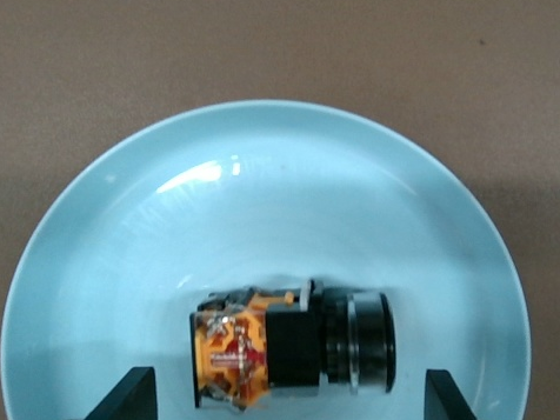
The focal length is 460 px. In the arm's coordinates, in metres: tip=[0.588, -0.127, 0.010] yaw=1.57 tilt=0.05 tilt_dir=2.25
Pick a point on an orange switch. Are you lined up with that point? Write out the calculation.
Orange switch: pixel (293, 347)
Where the gripper would land: (290, 395)
Error right in the picture ≈ 0.002 m
Error up in the picture ≈ 0.023 m
Picture right, in the arm's axes = (cos(yaw), sin(yaw)) = (cos(1.57), sin(1.57)) = (0.001, 1.000)
Picture up, in the arm's axes = (-sin(yaw), cos(yaw)) = (-1.000, 0.001)
Move = error right · picture right + error up · picture up = 0.002 · (0.001, 1.000) + 0.023 · (-1.000, 0.001) = (-0.023, 0.002) m
New position = tip + move = (0.588, -0.127) + (-0.023, 0.002) = (0.565, -0.125) m
Length of the move = √((-0.023)² + 0.002²) = 0.023 m
Lined up (within 0.02 m)? 0.023 ≥ 0.02, so no
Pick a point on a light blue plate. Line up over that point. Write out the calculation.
Light blue plate: pixel (268, 171)
Where the gripper would land: (290, 395)
Error right in the picture ≈ -0.006 m
Error up in the picture ≈ 0.081 m
Picture right, in the arm's axes = (cos(yaw), sin(yaw)) = (cos(1.57), sin(1.57)) = (0.001, 1.000)
Picture up, in the arm's axes = (-sin(yaw), cos(yaw)) = (-1.000, 0.001)
Move = error right · picture right + error up · picture up = -0.006 · (0.001, 1.000) + 0.081 · (-1.000, 0.001) = (-0.081, -0.006) m
New position = tip + move = (0.588, -0.127) + (-0.081, -0.006) = (0.507, -0.133) m
Length of the move = √((-0.081)² + (-0.006)²) = 0.081 m
Lined up before moving (within 0.02 m)? 0.081 ≥ 0.02, so no
